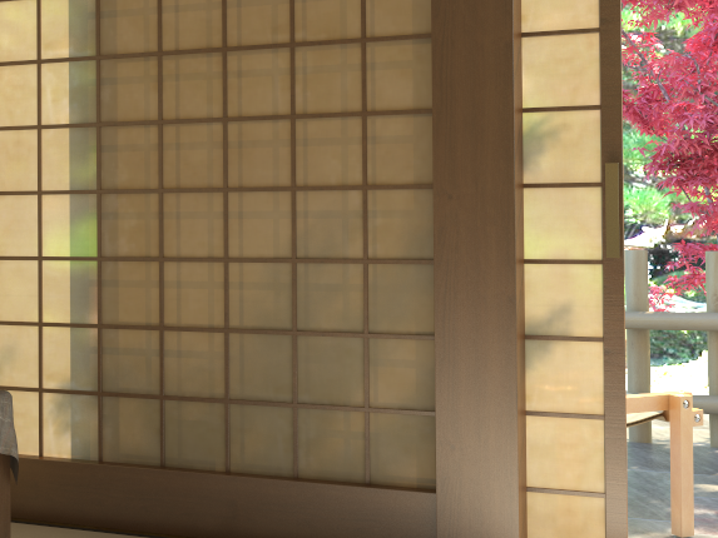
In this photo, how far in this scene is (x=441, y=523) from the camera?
12.0 feet

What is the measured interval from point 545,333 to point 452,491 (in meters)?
0.60

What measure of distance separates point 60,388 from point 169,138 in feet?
3.41

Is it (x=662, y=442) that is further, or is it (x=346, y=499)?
(x=662, y=442)

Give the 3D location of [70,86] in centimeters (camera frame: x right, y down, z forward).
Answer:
(-108, -68, 406)

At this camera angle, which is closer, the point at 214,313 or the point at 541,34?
the point at 541,34

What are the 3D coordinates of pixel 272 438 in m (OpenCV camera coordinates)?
(-0.30, 0.59, 3.91)

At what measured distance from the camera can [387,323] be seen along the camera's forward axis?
377 cm

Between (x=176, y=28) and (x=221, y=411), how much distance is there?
54.5 inches

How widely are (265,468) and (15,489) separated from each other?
1.00 m

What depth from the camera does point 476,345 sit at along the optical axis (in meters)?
3.60

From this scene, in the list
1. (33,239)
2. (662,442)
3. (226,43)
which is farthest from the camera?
(662,442)

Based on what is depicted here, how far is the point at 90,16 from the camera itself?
4019 mm

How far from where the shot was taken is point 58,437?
4.15 m

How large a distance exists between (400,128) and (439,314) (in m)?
0.63

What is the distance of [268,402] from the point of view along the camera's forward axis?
153 inches

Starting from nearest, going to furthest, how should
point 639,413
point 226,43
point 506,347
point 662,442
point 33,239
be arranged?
point 506,347, point 226,43, point 33,239, point 639,413, point 662,442

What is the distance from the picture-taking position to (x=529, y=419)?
3.77m

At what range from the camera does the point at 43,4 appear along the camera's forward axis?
4074 millimetres

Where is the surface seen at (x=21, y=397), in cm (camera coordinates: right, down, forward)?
(-129, 49, 418)

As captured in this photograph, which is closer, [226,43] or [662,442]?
[226,43]

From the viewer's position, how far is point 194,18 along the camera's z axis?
391 centimetres

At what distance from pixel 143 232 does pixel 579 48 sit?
1.65 metres
